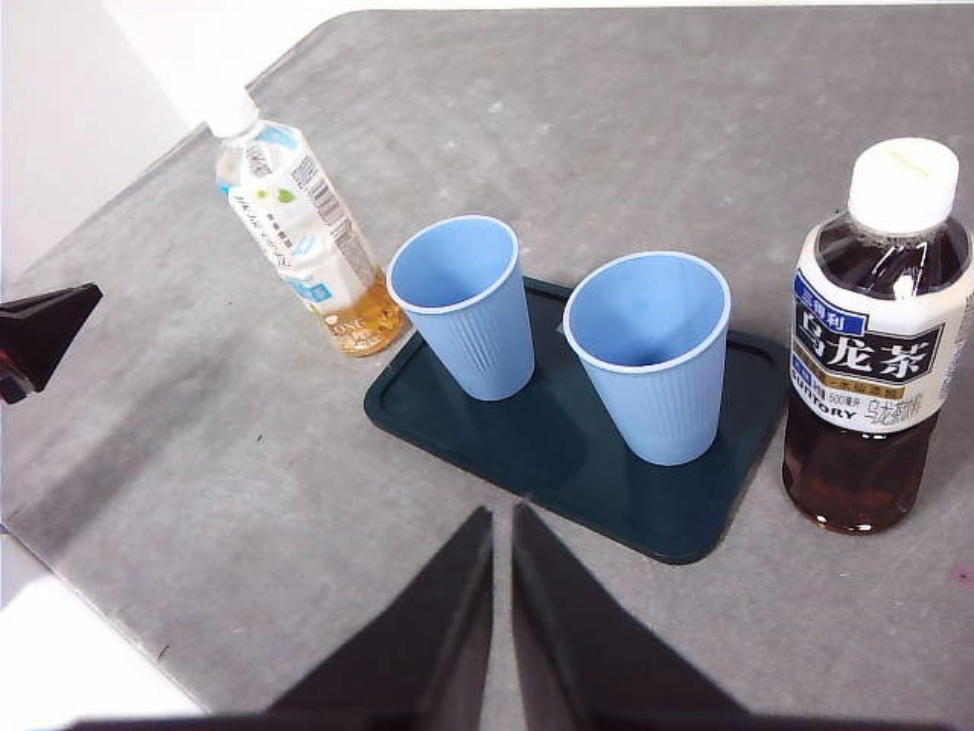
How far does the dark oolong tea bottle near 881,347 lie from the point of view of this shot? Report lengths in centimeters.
24.6 centimeters.
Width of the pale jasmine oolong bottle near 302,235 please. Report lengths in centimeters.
6.3 centimeters.
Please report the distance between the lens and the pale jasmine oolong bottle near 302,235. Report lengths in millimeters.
449 millimeters.
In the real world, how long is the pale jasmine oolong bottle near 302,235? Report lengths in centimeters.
20.5 centimeters.
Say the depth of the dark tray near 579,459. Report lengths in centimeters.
42.2 centimeters.
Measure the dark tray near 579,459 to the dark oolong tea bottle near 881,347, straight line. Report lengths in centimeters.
20.7 centimeters.
